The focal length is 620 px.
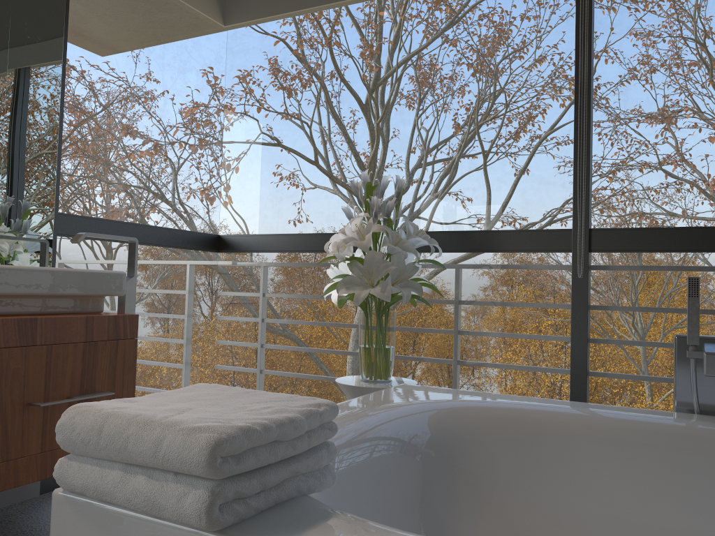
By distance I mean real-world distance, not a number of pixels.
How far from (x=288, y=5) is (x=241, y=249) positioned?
1244 mm

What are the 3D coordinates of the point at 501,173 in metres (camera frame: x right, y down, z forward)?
(1.06, -0.65, 4.54)

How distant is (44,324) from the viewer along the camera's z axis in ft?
6.00

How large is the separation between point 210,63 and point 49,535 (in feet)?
15.7

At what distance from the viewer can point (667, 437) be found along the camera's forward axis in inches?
61.7

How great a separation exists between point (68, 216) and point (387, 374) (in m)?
1.40

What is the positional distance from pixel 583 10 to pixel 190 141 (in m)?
4.09

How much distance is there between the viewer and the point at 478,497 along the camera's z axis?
1627 mm

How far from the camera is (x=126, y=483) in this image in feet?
2.73

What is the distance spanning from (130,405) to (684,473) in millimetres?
1323

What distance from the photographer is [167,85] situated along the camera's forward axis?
546 centimetres

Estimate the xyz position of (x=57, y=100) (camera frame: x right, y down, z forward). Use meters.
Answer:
(-1.15, -0.62, 2.38)

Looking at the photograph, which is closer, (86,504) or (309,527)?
(309,527)

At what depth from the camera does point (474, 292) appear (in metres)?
4.48

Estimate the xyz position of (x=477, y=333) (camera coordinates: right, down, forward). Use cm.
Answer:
(118, 71, 612)

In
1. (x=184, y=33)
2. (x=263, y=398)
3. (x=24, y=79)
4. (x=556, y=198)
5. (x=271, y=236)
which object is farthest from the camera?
(x=184, y=33)

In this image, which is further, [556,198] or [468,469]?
[556,198]

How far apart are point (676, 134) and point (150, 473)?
13.4ft

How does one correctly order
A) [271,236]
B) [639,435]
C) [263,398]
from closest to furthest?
[263,398] < [639,435] < [271,236]

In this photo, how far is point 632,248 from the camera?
2.33 m

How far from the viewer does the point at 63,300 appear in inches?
79.1

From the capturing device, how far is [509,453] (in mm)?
1681
